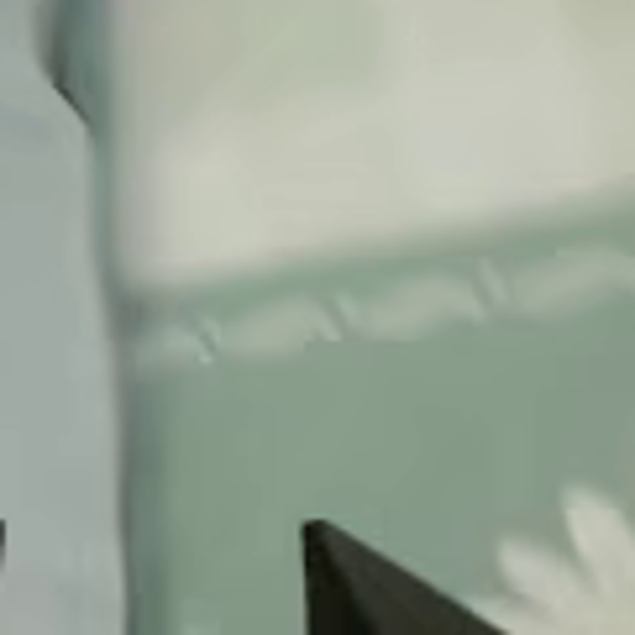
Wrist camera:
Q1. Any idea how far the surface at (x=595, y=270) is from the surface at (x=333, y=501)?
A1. 9.3 cm

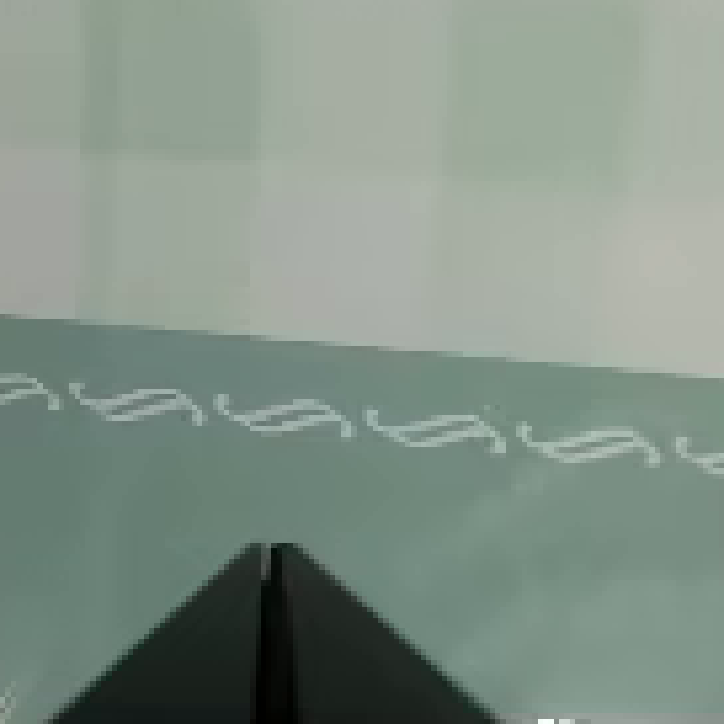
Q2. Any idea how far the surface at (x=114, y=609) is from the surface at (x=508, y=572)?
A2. 10.3 cm

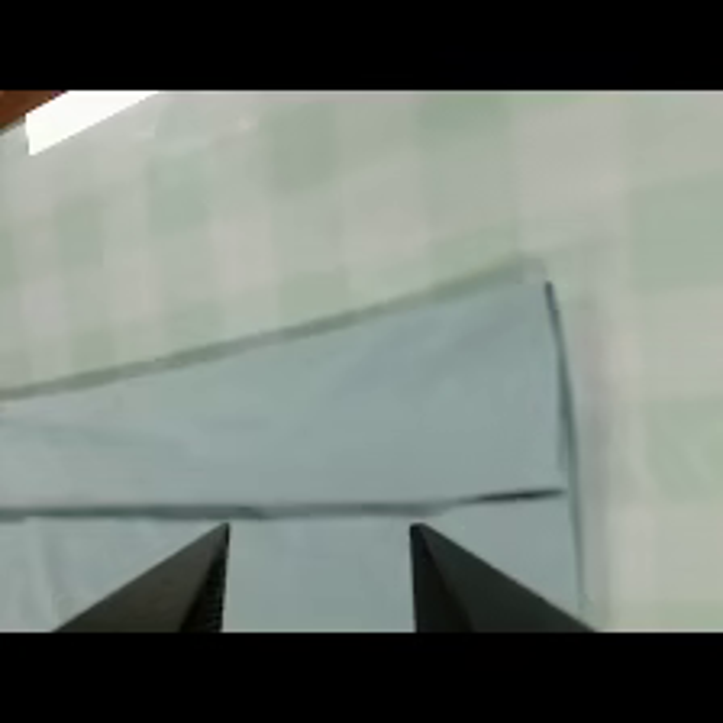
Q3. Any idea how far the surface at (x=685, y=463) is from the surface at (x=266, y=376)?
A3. 18.8 cm

